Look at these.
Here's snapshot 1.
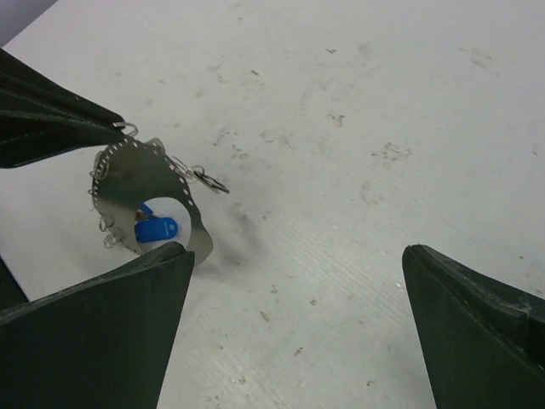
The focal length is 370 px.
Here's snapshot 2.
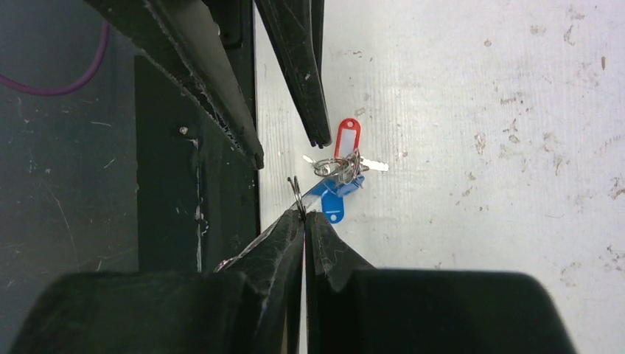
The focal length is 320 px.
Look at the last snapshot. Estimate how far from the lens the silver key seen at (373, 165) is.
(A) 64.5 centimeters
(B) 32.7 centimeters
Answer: (B)
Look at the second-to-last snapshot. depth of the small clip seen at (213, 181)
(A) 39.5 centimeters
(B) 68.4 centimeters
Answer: (A)
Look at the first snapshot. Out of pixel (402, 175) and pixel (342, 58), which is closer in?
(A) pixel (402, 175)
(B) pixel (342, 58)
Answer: (A)
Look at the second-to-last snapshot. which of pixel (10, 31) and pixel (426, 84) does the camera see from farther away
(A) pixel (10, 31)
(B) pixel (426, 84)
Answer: (A)
